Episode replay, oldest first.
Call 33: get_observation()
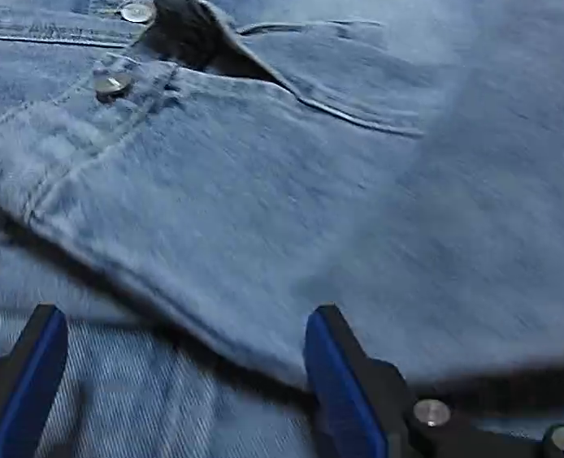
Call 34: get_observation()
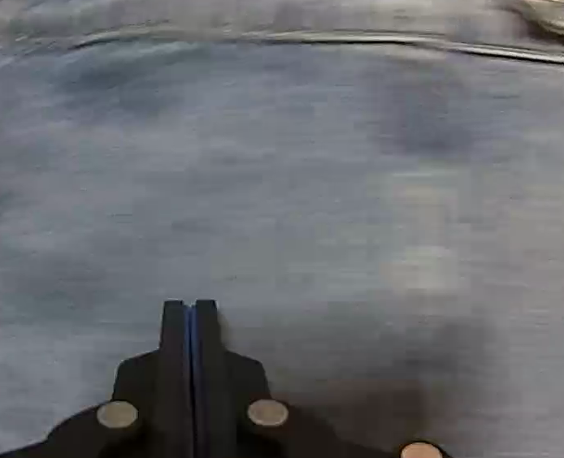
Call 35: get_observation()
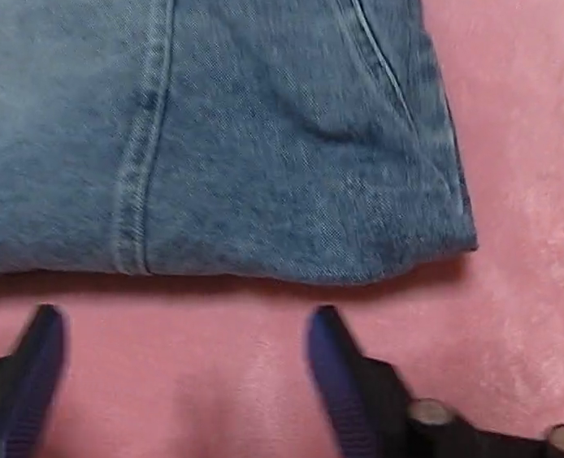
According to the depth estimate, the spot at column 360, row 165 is 20.9 cm from the camera.
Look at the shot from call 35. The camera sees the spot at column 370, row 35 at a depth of 21.3 cm.
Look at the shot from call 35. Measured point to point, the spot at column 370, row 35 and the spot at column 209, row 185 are 10.1 cm apart.
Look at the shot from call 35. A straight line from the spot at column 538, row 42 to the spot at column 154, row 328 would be 23.3 cm long.
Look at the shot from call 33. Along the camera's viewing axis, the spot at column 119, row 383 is 13.2 cm out.
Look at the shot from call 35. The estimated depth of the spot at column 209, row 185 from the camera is 21.5 cm.
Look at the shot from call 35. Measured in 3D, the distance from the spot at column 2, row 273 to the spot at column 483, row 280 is 23.5 cm.
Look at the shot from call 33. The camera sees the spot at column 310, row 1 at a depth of 22.9 cm.
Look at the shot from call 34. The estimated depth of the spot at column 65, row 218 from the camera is 13.3 cm.
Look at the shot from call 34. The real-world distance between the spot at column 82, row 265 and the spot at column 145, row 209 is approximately 2.4 cm.
